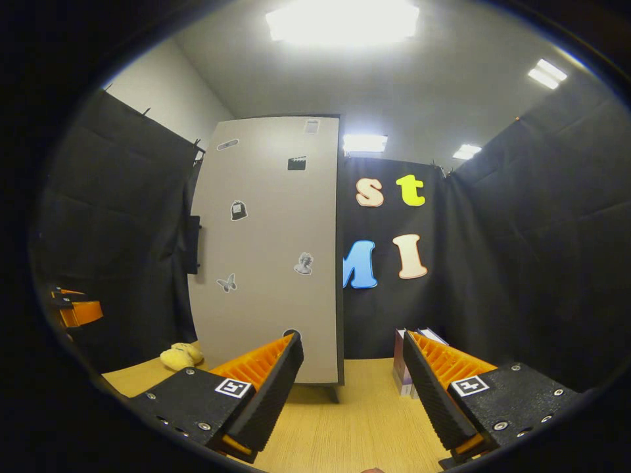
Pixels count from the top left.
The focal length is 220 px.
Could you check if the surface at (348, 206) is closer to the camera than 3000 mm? yep
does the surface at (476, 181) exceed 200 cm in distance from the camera nope
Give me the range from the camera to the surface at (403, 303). 105.8 cm
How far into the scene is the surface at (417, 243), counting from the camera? 118.6 cm
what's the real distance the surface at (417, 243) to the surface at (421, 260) 12.6 cm
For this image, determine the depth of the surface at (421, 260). 113.9 cm
